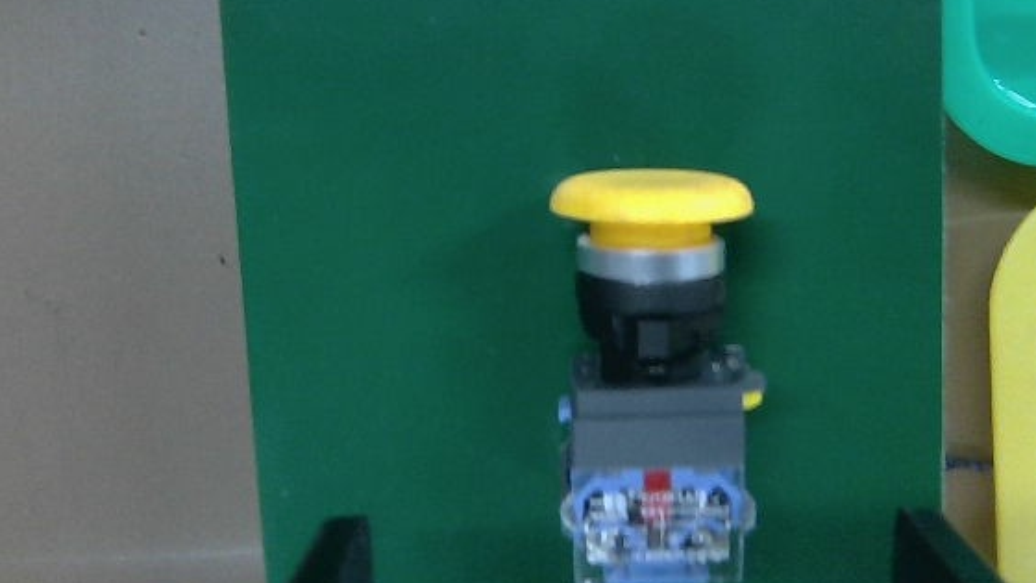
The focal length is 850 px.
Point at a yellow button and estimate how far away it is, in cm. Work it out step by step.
Position in the image: (631, 206)
Endpoints: (552, 209), (752, 209)
Size in the image = 752 - 552 = 200 px
Real size ≈ 4.0 cm
Depth = focal length · real size / size in the image = 850 · 4.0 / 200 = 17.0 cm
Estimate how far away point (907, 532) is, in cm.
13.9
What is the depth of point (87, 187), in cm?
24.6
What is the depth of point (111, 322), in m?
0.250
